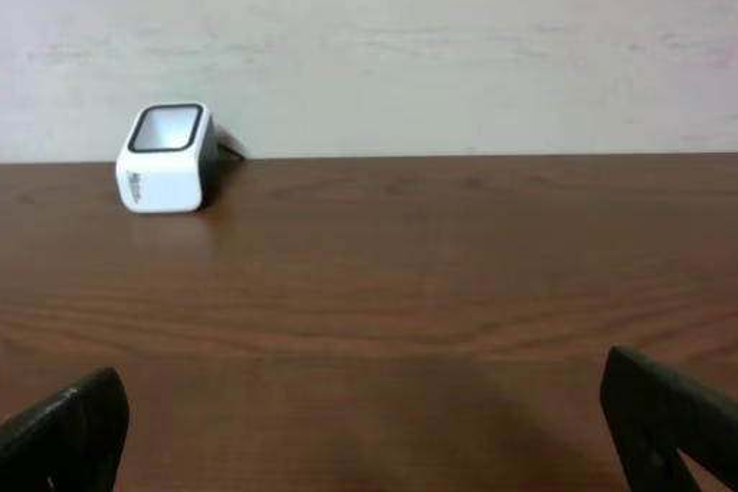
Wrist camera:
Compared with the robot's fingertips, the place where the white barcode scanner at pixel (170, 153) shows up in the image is higher.
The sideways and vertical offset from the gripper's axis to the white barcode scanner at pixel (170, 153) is 0.190 metres to the left and 0.055 metres down.
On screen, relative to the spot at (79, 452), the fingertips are higher.
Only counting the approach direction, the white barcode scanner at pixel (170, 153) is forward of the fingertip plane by 0.396 metres.
